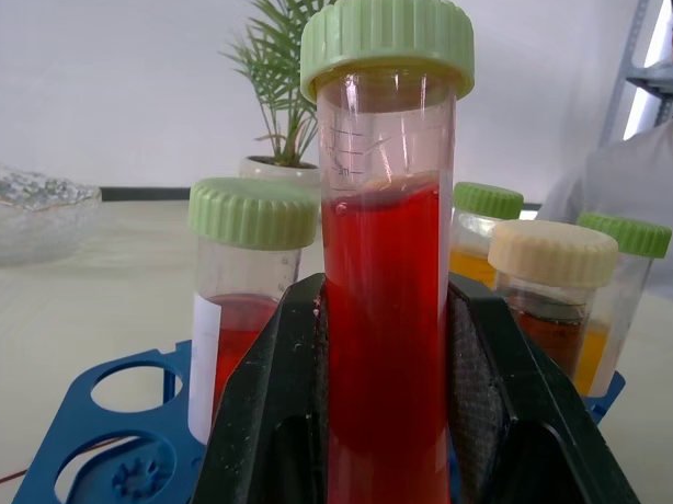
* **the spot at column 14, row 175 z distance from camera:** 38.5 cm
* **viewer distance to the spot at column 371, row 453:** 8.2 cm
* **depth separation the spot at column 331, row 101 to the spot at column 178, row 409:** 5.9 cm
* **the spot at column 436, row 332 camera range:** 8.1 cm
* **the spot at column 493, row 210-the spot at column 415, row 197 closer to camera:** the spot at column 415, row 197
